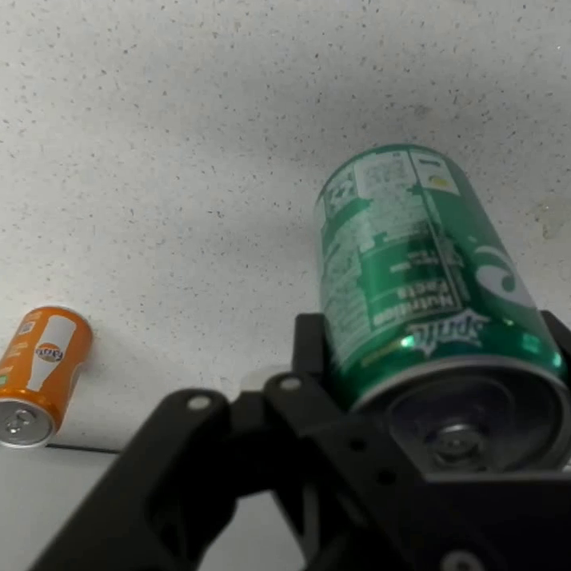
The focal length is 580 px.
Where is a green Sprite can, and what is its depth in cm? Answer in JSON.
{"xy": [449, 366], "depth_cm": 12.3}
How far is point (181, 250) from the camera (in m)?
0.45
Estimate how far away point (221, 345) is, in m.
0.51
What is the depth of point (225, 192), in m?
0.43
